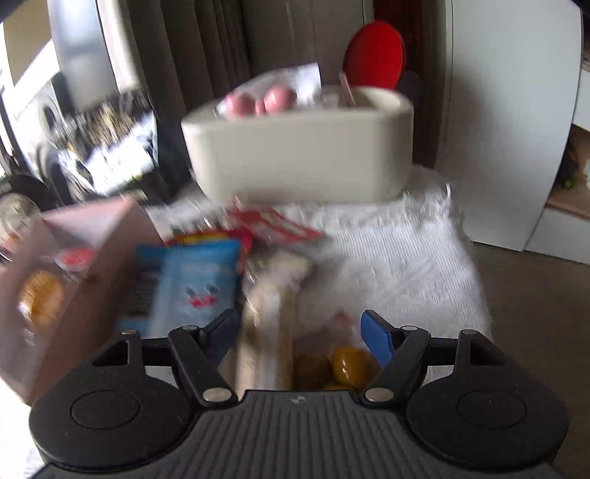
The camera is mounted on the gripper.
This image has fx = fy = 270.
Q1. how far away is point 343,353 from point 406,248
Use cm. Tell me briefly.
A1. From point 406,248 to point 343,353 it is 11.6 centimeters.

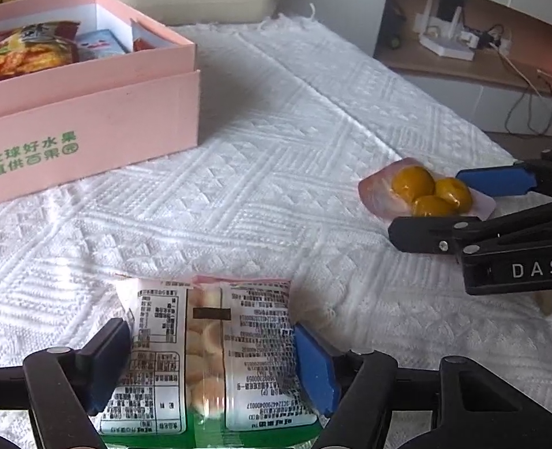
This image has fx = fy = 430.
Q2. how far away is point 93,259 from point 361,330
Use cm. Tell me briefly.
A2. From point 361,330 to point 93,259 it is 12.3 centimeters.

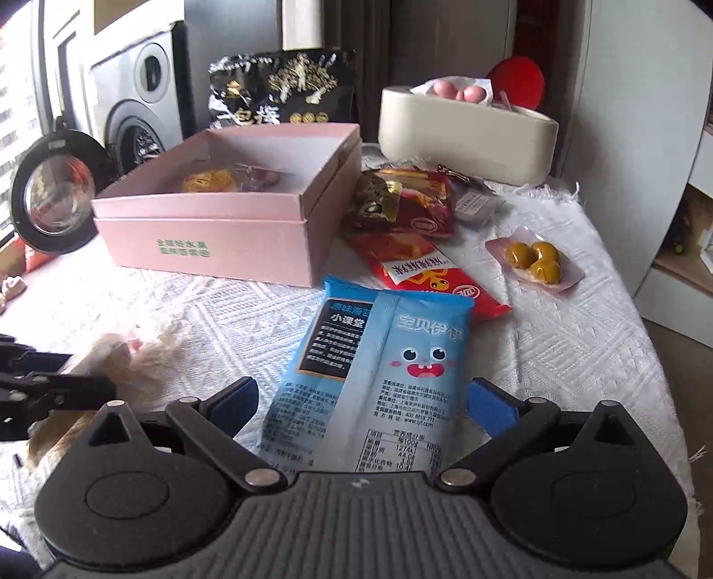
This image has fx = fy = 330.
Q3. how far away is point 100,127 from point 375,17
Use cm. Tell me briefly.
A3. From point 375,17 to point 100,127 it is 105.7 centimeters.

